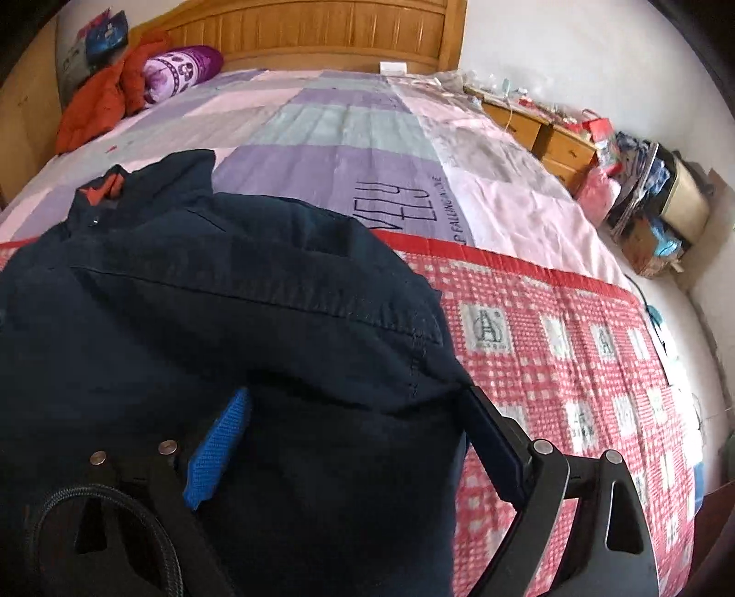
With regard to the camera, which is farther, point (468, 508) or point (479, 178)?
point (479, 178)

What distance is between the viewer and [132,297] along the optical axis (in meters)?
0.10

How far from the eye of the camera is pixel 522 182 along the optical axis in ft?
1.36

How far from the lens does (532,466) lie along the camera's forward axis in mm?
61

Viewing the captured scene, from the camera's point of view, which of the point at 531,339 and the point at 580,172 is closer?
the point at 531,339

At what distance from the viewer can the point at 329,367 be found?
10.5cm

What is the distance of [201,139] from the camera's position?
15.78 inches

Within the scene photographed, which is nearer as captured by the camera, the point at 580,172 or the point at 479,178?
the point at 479,178

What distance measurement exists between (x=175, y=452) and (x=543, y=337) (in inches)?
9.77

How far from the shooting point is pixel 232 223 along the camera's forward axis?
0.18 m

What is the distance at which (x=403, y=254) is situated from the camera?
233 millimetres

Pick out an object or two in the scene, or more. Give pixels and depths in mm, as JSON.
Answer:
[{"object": "quilted bed", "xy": [359, 133], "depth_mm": 420}]

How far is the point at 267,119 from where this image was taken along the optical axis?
0.46 meters

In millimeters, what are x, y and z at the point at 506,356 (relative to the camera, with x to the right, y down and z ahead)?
(107, 32, 185)

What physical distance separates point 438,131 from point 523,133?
41.75 inches

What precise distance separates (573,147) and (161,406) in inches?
76.25

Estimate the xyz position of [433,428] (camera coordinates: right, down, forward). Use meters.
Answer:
(0.030, 0.047, 0.105)

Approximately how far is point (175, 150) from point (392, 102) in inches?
22.89
